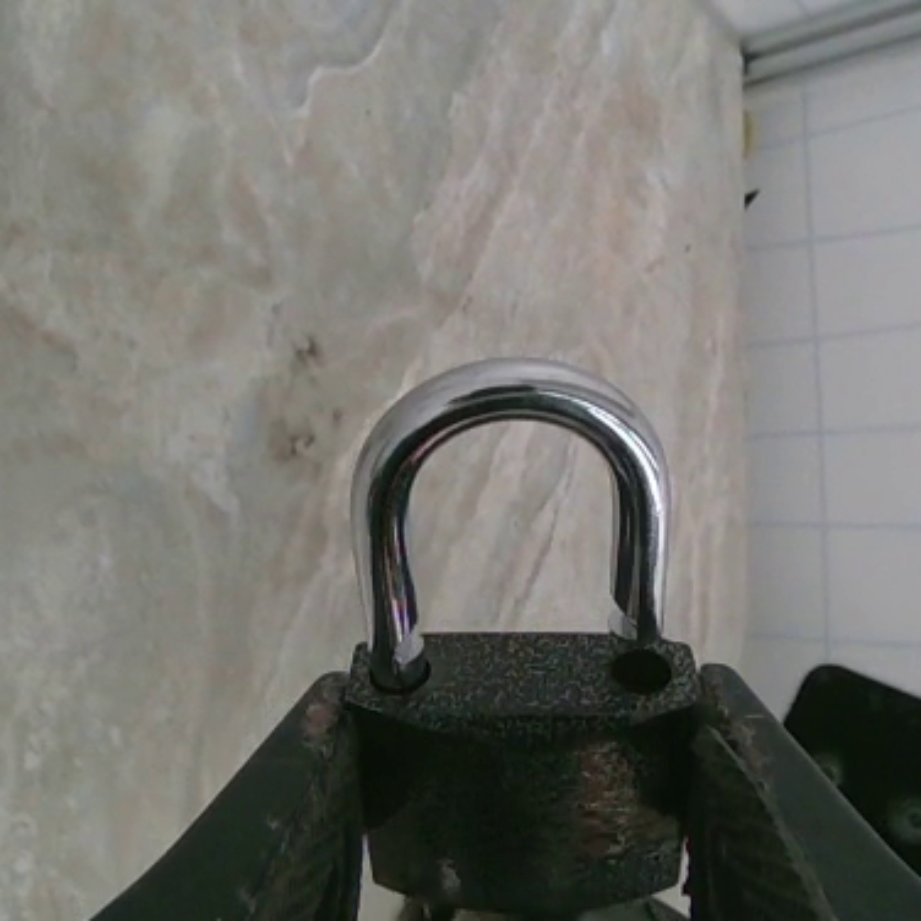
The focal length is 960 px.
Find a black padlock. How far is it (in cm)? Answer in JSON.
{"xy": [522, 758], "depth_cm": 8.6}
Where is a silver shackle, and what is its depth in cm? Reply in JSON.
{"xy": [491, 390], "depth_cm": 9.1}
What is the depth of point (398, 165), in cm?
38.1
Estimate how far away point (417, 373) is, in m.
0.380
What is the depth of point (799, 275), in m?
0.726
